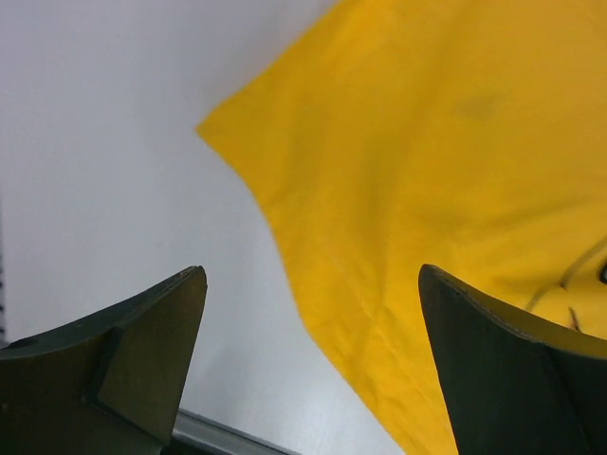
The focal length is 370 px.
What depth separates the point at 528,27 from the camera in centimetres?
21.4

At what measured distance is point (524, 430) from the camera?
0.08 metres

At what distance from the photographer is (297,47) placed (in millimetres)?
248

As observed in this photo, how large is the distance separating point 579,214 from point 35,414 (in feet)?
0.91

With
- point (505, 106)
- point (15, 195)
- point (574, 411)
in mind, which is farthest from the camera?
point (15, 195)

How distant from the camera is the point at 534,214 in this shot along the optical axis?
0.24 metres

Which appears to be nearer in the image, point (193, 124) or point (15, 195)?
point (193, 124)

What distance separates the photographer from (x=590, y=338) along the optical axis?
0.08m

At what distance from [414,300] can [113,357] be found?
0.746ft

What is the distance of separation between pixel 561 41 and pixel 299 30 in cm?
15.8

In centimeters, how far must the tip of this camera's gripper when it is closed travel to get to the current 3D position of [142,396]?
7.4

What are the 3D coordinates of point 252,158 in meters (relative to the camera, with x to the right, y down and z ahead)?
(-0.041, -0.052, 0.275)

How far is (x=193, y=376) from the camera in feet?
1.12

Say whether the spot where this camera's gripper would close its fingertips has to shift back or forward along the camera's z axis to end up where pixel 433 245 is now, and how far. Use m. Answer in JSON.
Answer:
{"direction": "forward", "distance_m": 0.110}

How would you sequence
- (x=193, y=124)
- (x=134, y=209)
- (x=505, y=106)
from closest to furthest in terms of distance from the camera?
(x=505, y=106), (x=193, y=124), (x=134, y=209)

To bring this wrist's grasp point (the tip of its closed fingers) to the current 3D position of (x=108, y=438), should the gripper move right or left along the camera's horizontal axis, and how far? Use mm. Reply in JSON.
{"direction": "left", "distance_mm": 45}

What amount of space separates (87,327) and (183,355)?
4.6 cm

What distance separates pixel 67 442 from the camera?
0.07 meters

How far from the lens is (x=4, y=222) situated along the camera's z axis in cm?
35.2

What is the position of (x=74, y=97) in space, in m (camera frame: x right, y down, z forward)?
(-0.191, -0.107, 0.299)

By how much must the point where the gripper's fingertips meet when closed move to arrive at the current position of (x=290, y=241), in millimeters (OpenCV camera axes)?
(-14, -9, 135)

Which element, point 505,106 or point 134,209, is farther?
point 134,209

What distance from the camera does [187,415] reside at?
0.36 meters

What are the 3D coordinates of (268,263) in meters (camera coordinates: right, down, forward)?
(-0.031, 0.028, 0.295)

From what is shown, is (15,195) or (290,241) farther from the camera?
(15,195)

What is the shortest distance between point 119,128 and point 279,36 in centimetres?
14.9

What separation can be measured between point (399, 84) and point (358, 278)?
13.8 cm
